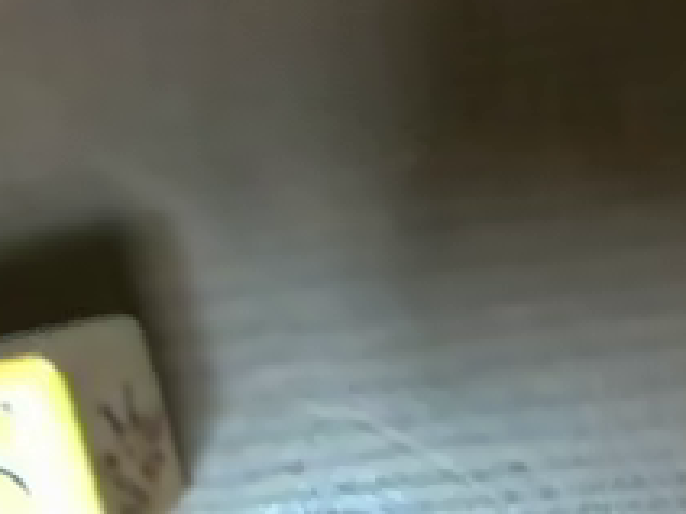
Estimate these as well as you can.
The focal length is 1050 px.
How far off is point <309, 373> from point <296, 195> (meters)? 0.026
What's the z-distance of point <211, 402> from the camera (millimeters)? 158
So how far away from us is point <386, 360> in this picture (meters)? 0.154
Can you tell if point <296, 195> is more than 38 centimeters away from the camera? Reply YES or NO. NO.
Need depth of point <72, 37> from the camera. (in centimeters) 15.6
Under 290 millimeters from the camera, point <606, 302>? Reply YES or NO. YES.
